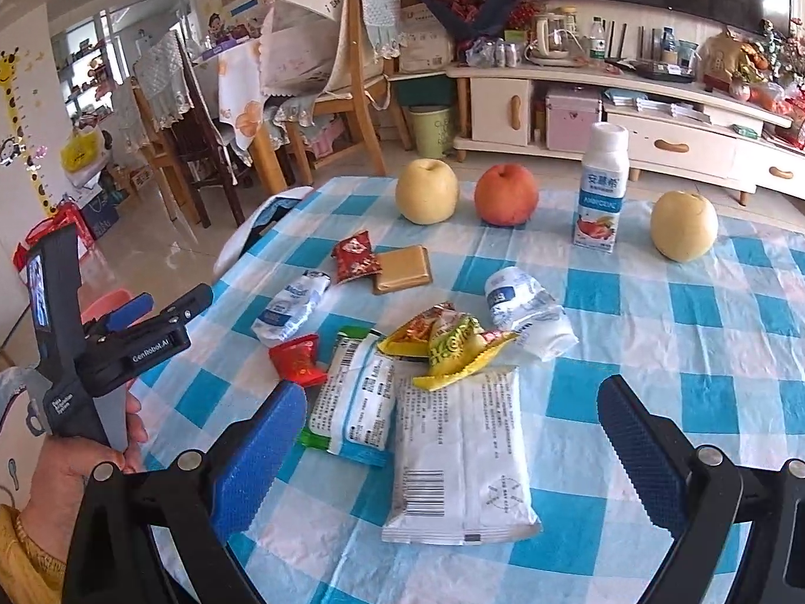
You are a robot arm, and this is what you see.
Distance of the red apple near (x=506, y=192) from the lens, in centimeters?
approx. 39.2 centimeters
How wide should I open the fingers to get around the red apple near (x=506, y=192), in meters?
approx. 0.074 meters
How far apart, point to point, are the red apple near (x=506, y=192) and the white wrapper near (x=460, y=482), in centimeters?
approx. 29.9 centimeters
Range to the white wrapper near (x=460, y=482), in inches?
approx. 7.9 inches
